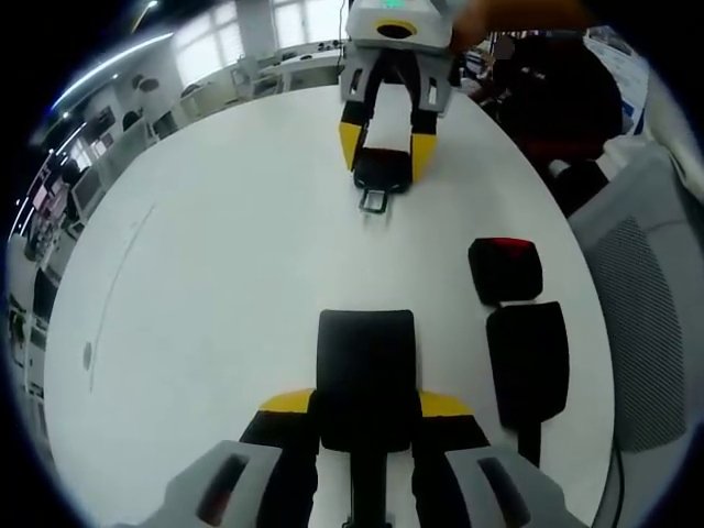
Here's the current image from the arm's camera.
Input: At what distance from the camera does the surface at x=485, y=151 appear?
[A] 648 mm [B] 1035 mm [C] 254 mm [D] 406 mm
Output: [C] 254 mm
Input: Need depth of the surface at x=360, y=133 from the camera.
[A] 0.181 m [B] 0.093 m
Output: [A] 0.181 m
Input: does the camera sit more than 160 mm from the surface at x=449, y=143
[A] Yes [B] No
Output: [A] Yes
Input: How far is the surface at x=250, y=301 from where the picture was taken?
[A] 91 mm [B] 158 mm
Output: [B] 158 mm
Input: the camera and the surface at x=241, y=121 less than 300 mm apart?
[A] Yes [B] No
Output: [B] No
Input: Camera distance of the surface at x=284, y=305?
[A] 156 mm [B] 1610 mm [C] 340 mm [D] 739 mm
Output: [A] 156 mm
